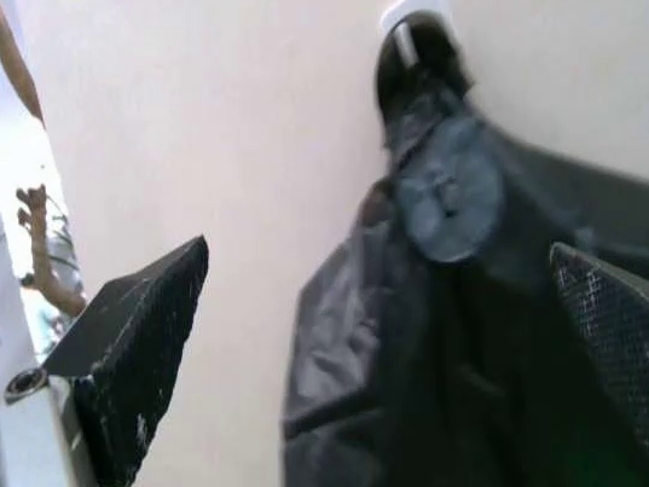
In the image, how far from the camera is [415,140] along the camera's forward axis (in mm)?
250

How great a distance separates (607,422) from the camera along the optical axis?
0.218m

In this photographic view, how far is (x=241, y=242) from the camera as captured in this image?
40.1 cm

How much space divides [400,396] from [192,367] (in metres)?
0.292

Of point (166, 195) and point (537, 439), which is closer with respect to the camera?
point (537, 439)

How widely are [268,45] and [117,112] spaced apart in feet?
0.772

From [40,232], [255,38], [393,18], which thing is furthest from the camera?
[40,232]

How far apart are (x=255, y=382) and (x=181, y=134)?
0.213 m

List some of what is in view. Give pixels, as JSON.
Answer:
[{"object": "hook", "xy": [416, 7]}]

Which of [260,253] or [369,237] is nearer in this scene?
[369,237]

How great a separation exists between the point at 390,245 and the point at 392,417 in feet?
0.281

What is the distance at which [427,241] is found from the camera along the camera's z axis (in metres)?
0.251

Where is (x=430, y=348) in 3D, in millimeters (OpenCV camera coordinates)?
(71, 52, 259)

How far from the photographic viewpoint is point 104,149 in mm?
502

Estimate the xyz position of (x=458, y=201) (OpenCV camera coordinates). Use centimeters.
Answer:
(8.2, -1.9, 23.8)

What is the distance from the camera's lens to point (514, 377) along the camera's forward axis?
9.50 inches

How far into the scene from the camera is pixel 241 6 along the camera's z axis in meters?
0.363

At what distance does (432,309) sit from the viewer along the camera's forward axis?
10.11 inches
